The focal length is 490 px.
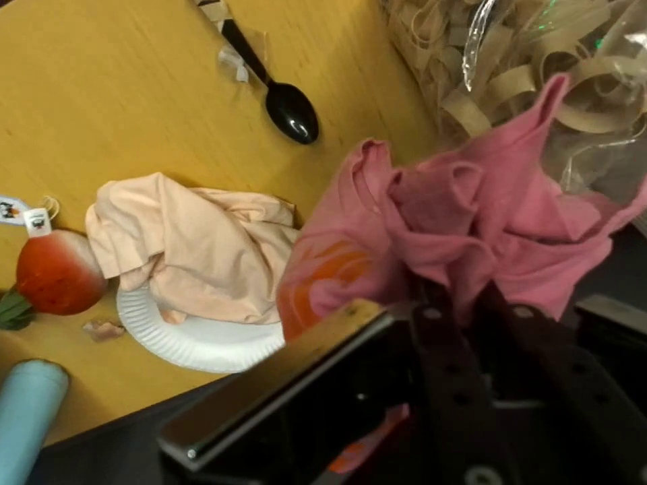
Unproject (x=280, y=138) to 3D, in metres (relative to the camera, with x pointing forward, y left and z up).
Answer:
(0.446, 0.038, 0.093)

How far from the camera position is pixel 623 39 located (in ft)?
0.730

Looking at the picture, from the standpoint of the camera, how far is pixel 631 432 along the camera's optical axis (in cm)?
8.0

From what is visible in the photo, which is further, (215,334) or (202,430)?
(215,334)

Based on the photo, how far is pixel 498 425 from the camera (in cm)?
8.3

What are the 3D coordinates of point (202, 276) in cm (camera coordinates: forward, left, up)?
(44.5, 10.5, -3.0)

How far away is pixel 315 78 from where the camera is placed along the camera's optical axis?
1.358 ft

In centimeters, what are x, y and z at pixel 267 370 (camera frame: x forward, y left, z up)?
(10.4, 1.2, -2.7)

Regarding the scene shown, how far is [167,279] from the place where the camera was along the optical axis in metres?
0.458

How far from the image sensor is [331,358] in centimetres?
10.7

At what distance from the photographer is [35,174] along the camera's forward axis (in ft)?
1.543

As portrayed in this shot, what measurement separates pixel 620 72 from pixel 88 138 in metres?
0.409

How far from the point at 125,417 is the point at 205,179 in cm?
42.8

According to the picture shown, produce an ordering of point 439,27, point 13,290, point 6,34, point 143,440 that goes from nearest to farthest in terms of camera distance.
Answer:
point 439,27
point 6,34
point 13,290
point 143,440

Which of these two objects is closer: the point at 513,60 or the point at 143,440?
the point at 513,60

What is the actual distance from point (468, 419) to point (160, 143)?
0.419 m

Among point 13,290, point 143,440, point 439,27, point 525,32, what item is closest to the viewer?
point 525,32

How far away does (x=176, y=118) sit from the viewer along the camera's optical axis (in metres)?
0.436

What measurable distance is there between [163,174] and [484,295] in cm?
38.9

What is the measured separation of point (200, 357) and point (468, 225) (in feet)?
1.705

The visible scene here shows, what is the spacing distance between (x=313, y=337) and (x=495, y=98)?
6.94 inches

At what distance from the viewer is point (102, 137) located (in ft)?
1.468
